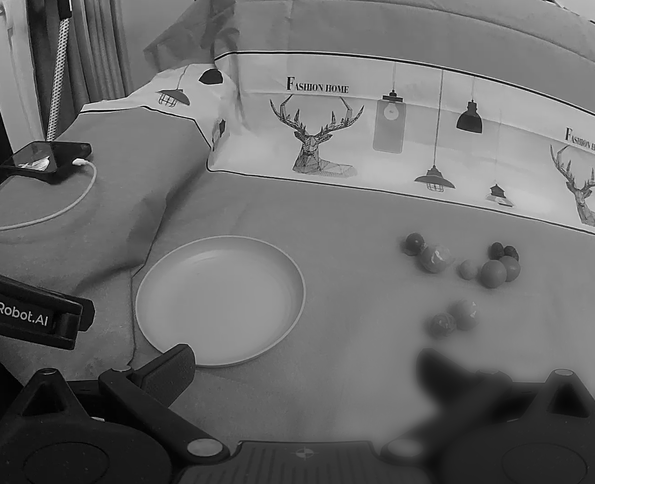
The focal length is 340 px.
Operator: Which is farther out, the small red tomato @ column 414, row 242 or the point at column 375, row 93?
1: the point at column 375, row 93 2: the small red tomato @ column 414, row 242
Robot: 1: the point at column 375, row 93
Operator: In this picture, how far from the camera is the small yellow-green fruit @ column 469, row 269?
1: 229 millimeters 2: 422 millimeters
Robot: 2: 422 millimeters
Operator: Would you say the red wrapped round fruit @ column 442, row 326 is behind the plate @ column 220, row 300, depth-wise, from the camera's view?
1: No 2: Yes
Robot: 1: No
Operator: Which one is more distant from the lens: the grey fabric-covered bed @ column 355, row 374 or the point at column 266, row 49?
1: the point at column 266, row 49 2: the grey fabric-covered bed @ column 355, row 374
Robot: 1: the point at column 266, row 49
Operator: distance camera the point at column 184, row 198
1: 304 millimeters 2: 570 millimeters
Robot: 2: 570 millimeters
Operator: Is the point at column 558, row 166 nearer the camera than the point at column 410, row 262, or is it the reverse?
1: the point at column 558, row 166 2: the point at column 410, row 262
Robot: 2: the point at column 410, row 262
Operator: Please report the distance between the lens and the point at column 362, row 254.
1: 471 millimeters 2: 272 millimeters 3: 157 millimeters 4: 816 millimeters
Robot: 1: 471 millimeters
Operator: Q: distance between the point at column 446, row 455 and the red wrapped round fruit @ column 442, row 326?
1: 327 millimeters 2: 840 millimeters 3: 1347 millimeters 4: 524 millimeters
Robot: 1: 327 millimeters
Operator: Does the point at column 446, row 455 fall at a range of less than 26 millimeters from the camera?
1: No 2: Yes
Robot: 1: No
